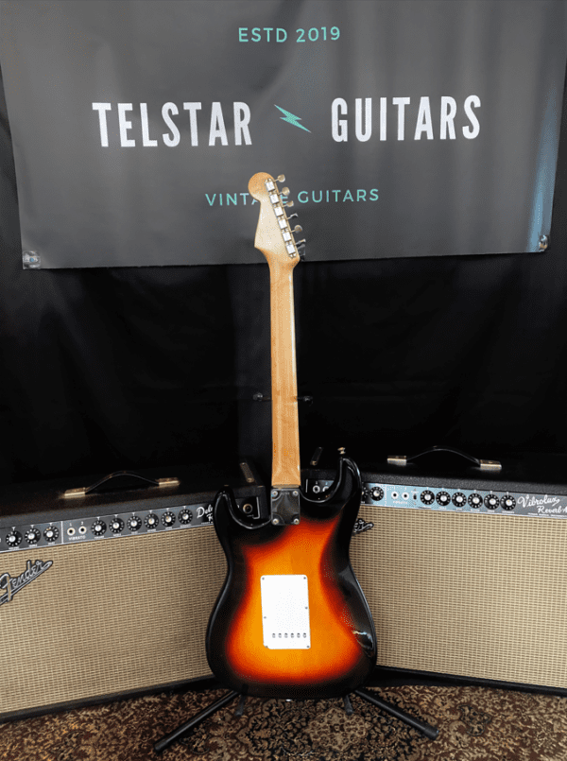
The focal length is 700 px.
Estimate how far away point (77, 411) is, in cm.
163.0
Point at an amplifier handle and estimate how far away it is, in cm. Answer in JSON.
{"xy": [117, 475], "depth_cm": 139.1}
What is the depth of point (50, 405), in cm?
161.9
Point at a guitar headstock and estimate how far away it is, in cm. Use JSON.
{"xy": [275, 222], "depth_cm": 129.6}
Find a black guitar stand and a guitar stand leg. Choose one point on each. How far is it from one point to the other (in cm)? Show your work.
Black guitar stand: at (242, 700), depth ≈ 138.9 cm
Guitar stand leg: at (195, 721), depth ≈ 133.8 cm
Offset in the image plane ≈ 8.9 cm
Depth offset = 138.9 − 133.8 = 5.1 cm
Total distance = √(offset in the image plane² + depth offset²) = √(8.9² + 5.1²) = 10.3 cm
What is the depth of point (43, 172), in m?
1.486
